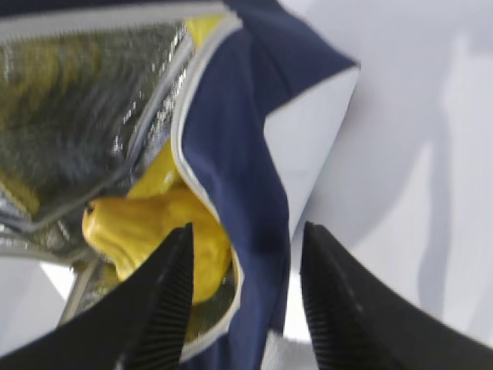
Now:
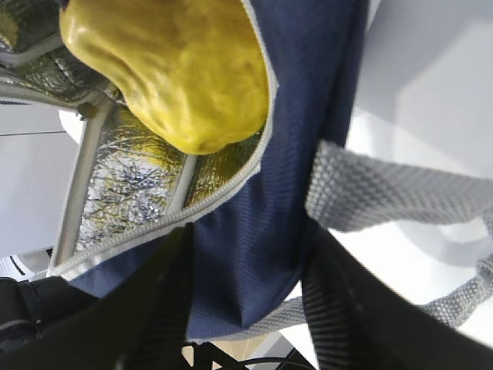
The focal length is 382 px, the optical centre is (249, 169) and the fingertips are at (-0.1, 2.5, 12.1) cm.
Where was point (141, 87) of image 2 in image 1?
[130, 263]
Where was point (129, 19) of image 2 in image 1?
[132, 222]
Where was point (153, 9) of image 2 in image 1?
[149, 215]
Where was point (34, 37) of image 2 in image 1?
[48, 207]
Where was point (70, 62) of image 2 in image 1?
[70, 224]
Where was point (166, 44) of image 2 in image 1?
[153, 237]
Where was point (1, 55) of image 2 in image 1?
[21, 223]
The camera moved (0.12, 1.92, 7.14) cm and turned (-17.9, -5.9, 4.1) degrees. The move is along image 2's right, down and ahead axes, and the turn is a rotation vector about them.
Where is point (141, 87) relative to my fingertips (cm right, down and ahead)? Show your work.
Same point in image 1: (130, 263)
Lens distortion: small
Corrected for the turn = (130, 263) rotated by (17.9, 5.9, -4.1) degrees = (177, 147)
Disparity in y = 147 - 87 = 60 px
Pixels from centre = 147 - 169 = -22 px
Depth = (focal length * move down - pixels from centre * move ahead) / disparity = (382 * 1.92 - (-22) * 7.14) / 60 = (733.44 - (-157.08)) / 60 = 890.52 / 60 = 14.8 cm
Right of the camera = (x - centre x) * depth / focal length = (141 - 249) * 14.8 / 382 = -4.2 cm
Down from the camera = (y - centre y) * depth / focal length = (87 - 169) * 14.8 / 382 = -3.2 cm
From the fingertips = (right, down, depth) - fingertips = (-4.2, -3.2, 14.8) - (-0.1, 2.5, 12.1) = (-4.1, -5.7, 2.7) cm
Between the fingers? no
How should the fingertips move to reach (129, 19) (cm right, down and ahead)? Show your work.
Same point in image 1: (132, 222)
Lens distortion: small
Corrected for the turn = (132, 222) rotated by (17.9, 5.9, -4.1) degrees = (174, 109)
Disparity in y = 109 - 19 = 90 px
Pixels from centre = 109 - 169 = -60 px
Depth = (focal length * move down - pixels from centre * move ahead) / disparity = (382 * 1.92 - (-60) * 7.14) / 90 = (733.44 - (-428.4)) / 90 = 1161.84 / 90 = 12.9 cm
Right of the camera = (x - centre x) * depth / focal length = (129 - 249) * 12.9 / 382 = -4.1 cm
Down from the camera = (y - centre y) * depth / focal length = (19 - 169) * 12.9 / 382 = -5.1 cm
From the fingertips = (right, down, depth) - fingertips = (-4.1, -5.1, 12.9) - (-0.1, 2.5, 12.1) = (-4.0, -7.6, 0.8) cm
Between the fingers? no
